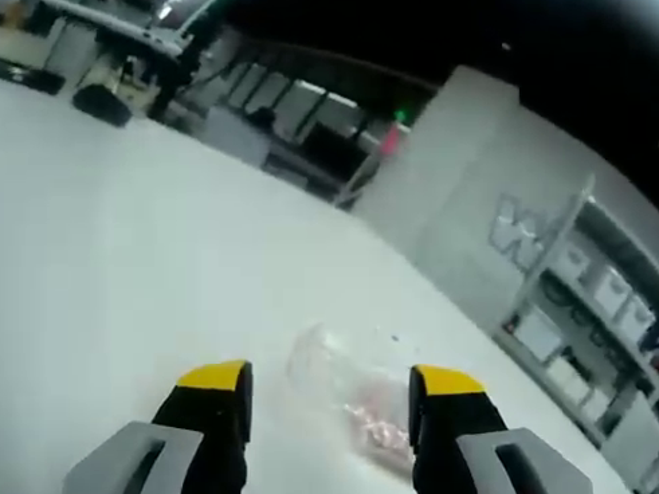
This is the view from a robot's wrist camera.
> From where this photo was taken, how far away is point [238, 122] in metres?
Point [238, 122] sits about 1.98 m away.
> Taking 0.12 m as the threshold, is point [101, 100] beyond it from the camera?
Yes.
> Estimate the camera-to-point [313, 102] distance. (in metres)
I'd say 4.05 m.
